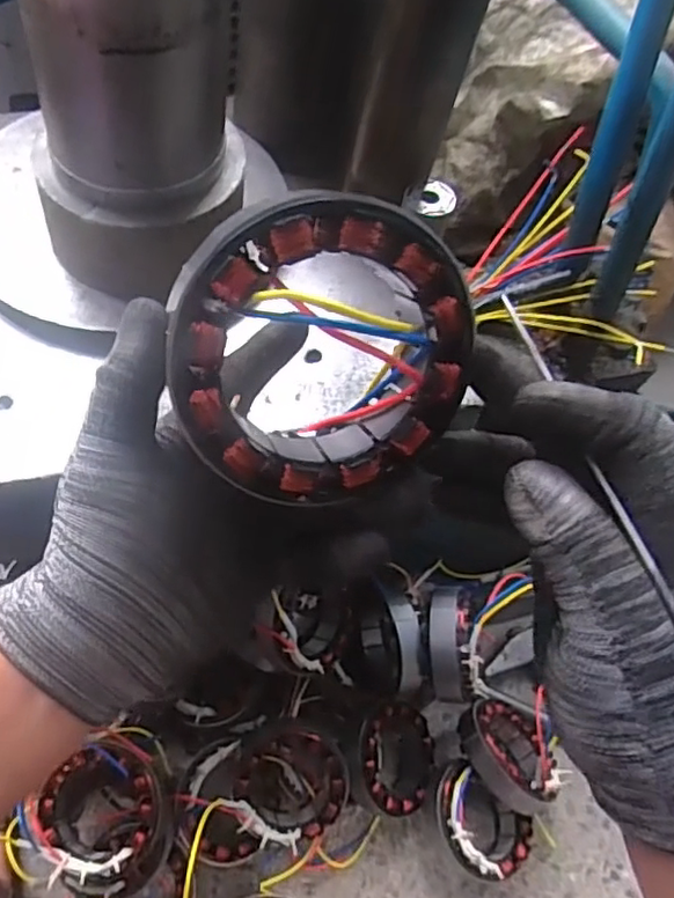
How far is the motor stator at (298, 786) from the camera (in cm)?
71.5
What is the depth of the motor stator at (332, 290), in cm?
26.7
